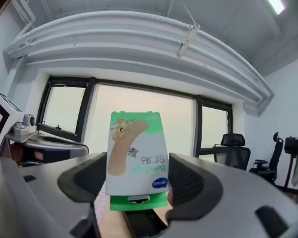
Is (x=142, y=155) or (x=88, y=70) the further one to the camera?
(x=88, y=70)

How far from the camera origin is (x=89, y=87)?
3.543ft

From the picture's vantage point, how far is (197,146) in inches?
52.27

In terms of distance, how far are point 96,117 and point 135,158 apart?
129.7 cm

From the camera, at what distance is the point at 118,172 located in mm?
84

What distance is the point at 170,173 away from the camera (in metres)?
0.088

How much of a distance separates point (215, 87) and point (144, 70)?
109.7cm

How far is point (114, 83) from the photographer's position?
47.13 inches

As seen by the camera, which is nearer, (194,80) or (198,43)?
(198,43)

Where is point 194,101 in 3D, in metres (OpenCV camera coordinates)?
(0.785, -0.287, 1.461)

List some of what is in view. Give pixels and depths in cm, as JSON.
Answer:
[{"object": "package", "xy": [137, 157], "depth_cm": 9.4}]

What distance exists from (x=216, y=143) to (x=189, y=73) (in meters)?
1.312

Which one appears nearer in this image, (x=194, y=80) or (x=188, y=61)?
(x=188, y=61)

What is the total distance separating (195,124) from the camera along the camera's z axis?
1399 millimetres

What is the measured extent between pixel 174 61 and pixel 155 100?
61.6 centimetres

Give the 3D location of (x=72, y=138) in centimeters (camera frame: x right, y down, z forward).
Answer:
(-102.4, 29.2, 97.3)

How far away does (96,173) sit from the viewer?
68 millimetres

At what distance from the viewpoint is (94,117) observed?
3.795 feet
